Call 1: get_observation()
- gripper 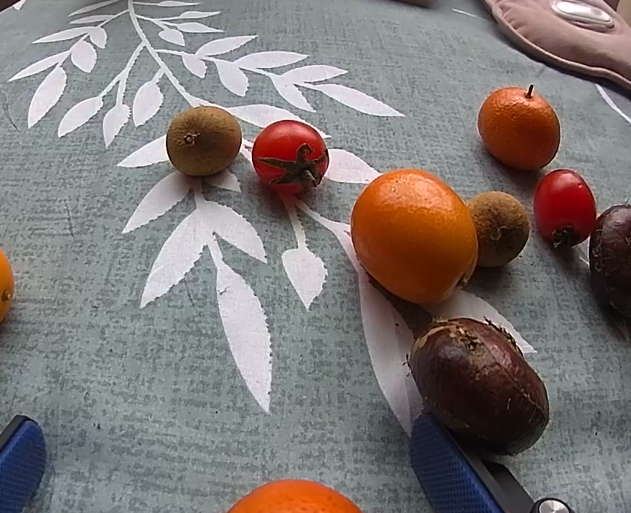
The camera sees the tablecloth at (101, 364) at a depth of 4.4 inches.
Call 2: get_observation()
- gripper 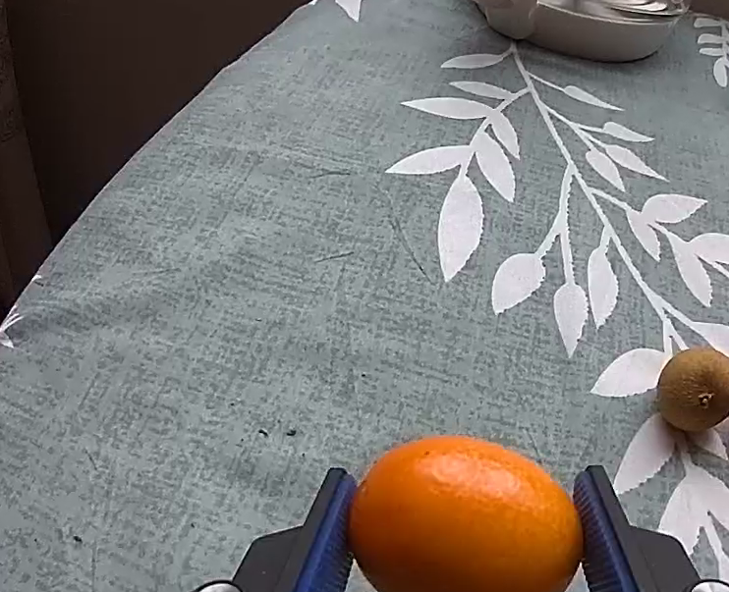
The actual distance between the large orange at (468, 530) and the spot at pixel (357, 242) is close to 5.2 inches.
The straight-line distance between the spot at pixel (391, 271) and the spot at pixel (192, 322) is 2.7 inches.
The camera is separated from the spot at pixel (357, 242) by 8.3 inches.
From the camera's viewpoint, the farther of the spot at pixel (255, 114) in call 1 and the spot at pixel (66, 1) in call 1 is the spot at pixel (66, 1) in call 1.
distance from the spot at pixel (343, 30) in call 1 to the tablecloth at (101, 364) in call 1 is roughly 9.1 inches
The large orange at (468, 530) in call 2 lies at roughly 3.7 inches from the camera.
